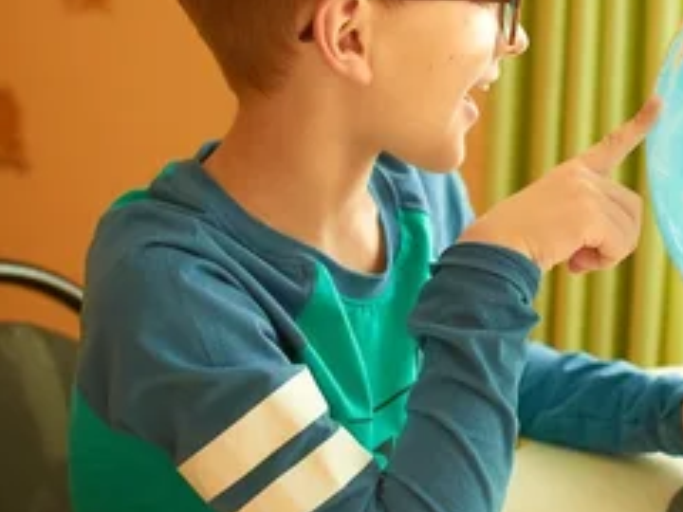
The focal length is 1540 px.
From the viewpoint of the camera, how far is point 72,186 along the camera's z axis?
2604 millimetres

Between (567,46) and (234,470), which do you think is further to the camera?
(567,46)

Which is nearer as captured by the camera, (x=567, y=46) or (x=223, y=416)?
(x=223, y=416)

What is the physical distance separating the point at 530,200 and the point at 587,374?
273 mm

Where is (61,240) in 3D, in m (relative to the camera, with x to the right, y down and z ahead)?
(-0.47, -0.03, 2.64)

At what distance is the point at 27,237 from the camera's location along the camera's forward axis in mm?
2693

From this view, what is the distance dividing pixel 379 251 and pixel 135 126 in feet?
4.04

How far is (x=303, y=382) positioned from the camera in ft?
3.39

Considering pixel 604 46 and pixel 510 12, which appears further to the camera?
pixel 604 46

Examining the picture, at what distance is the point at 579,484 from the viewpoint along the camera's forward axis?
1.24 meters

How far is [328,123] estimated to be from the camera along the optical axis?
1203mm

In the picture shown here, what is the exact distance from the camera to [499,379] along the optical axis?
1.05 meters

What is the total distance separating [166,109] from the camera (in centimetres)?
240

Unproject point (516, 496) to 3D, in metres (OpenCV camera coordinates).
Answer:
(0.14, 0.19, 1.22)

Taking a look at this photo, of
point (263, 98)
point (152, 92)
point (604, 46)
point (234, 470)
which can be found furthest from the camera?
point (152, 92)

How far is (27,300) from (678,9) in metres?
1.42

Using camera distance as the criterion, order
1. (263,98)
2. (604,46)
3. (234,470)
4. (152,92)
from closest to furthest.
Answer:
(234,470), (263,98), (604,46), (152,92)

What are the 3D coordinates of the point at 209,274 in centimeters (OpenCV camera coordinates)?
(-9, 1, 109)

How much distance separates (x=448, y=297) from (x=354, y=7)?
232mm

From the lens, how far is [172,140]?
2414 mm

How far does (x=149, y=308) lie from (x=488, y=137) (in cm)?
85

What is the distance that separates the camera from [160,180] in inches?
46.3

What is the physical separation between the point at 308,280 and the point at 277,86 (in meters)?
0.16
